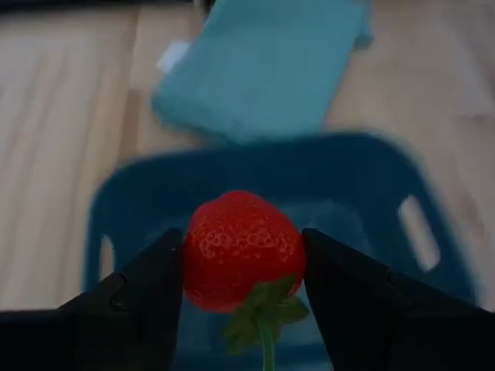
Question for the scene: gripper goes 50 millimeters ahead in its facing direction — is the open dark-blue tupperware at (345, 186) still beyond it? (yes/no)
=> yes
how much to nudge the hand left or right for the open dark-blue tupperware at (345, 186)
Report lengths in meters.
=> 0.068 meters to the right
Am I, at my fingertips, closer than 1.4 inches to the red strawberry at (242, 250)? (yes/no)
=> yes
